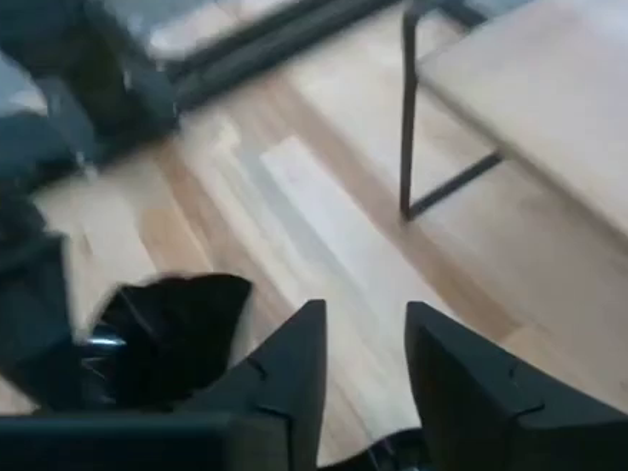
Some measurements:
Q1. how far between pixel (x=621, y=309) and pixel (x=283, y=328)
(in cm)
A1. Roughly 31.4 cm.

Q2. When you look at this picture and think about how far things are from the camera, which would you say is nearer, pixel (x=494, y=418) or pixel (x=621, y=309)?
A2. Pixel (x=494, y=418).

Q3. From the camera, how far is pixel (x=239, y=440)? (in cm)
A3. Roughly 3.7 cm.

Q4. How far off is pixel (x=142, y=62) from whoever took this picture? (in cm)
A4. Roughly 45.3 cm.

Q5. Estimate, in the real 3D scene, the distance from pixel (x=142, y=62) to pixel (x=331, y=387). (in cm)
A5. Roughly 35.2 cm.

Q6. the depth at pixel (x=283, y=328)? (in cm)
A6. Roughly 9.0 cm.

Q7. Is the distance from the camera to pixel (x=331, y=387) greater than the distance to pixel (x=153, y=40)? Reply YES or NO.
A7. NO.

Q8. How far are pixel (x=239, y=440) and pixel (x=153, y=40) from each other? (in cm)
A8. Roughly 62.6 cm.

